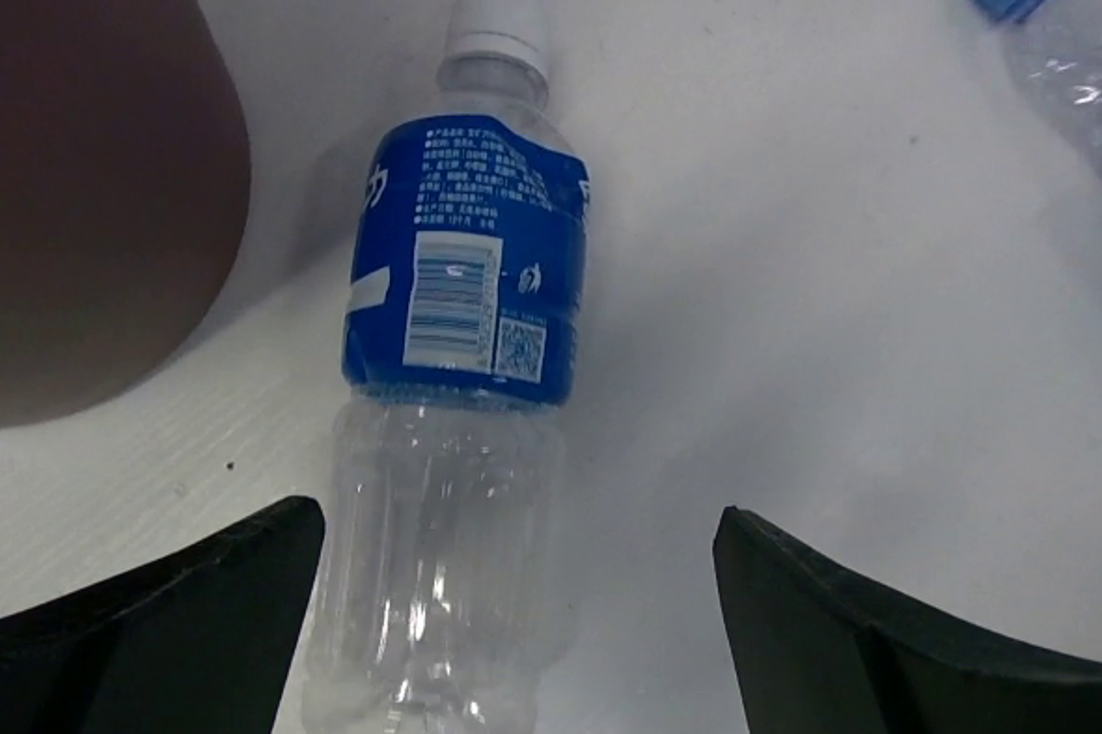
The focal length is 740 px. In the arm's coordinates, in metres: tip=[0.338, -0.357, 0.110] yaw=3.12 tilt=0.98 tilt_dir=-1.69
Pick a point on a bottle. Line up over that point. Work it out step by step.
Bottle: at (459, 349)
Spot straight below the gripper: (487, 515)
Gap right in the picture ≈ -0.011 m
Gap up in the picture ≈ 0.040 m
Picture right, in the arm's axes = (cos(yaw), sin(yaw)) = (cos(3.12), sin(3.12)) = (-1.000, 0.022)
Picture up, in the arm's axes = (-sin(yaw), cos(yaw)) = (-0.022, -1.000)
Move = gap right × picture right + gap up × picture up = -0.011 × (-1.000, 0.022) + 0.040 × (-0.022, -1.000) = (0.010, -0.040) m
New position = tip + move = (0.338, -0.357) + (0.010, -0.040) = (0.348, -0.397) m
Distance to move = √(0.010² + (-0.040)²) = 0.041 m
Lined up already (within 0.02 m)? 0.041 ≥ 0.02, so no
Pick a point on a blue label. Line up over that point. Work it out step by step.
Blue label: at (472, 231)
Spot straight below the gripper: (487, 515)
Gap right in the picture ≈ -0.008 m
Gap up in the picture ≈ 0.069 m
Picture right, in the arm's axes = (cos(yaw), sin(yaw)) = (cos(3.12), sin(3.12)) = (-1.000, 0.022)
Picture up, in the arm's axes = (-sin(yaw), cos(yaw)) = (-0.022, -1.000)
Move = gap right × picture right + gap up × picture up = -0.008 × (-1.000, 0.022) + 0.069 × (-0.022, -1.000) = (0.006, -0.069) m
New position = tip + move = (0.338, -0.357) + (0.006, -0.069) = (0.344, -0.426) m
Distance to move = √(0.006² + (-0.069)²) = 0.069 m
Lined up already (within 0.02 m)? 0.069 ≥ 0.02, so no
